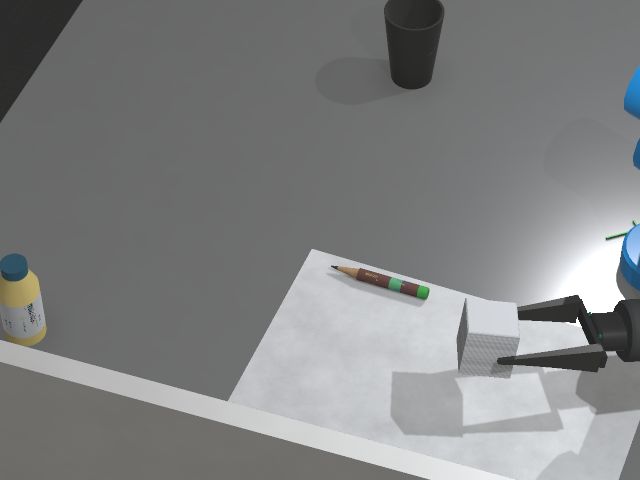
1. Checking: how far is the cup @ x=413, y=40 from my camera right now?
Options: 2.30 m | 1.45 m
2.30 m
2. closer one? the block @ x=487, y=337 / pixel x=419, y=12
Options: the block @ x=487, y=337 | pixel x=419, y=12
the block @ x=487, y=337
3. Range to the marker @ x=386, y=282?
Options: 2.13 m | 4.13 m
2.13 m
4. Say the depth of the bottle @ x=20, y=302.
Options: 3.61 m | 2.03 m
2.03 m
